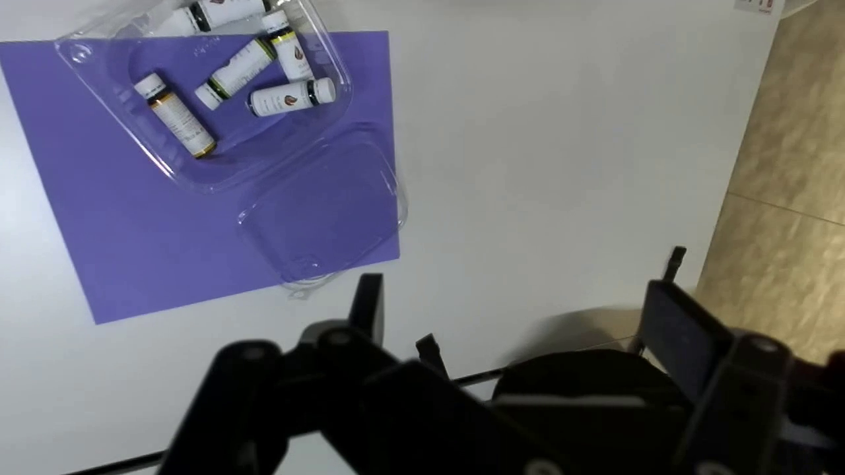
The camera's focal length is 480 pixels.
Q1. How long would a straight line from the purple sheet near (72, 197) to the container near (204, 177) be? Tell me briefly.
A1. Looks like 11.0 cm.

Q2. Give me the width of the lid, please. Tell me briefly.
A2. Looks like 17.5 cm.

